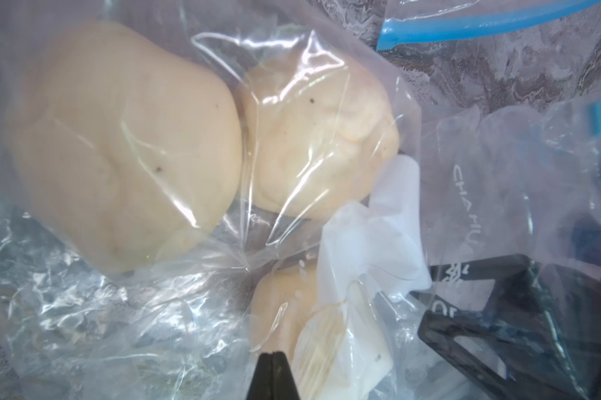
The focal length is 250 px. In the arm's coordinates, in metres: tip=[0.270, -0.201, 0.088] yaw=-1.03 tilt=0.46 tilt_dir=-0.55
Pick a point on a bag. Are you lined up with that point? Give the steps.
Bag: pixel (491, 19)
Spot straight below the gripper: (225, 275)
Gap right in the image ≈ 0.172 m
Gap up in the image ≈ 0.146 m
Image right, in the arm's axes = (cos(yaw), sin(yaw)) = (cos(-1.03), sin(-1.03)) = (0.515, -0.857)
Image up, in the arm's axes = (-sin(yaw), cos(yaw)) = (0.857, 0.515)
Move = gap right × image right + gap up × image up = 0.172 × (0.515, -0.857) + 0.146 × (0.857, 0.515) = (0.214, -0.072) m
New position = tip + move = (0.270, -0.201) + (0.214, -0.072) = (0.484, -0.273) m
Length of the move = √(0.214² + (-0.072)²) = 0.226 m
Lined up (within 0.02 m)? 0.226 ≥ 0.02, so no
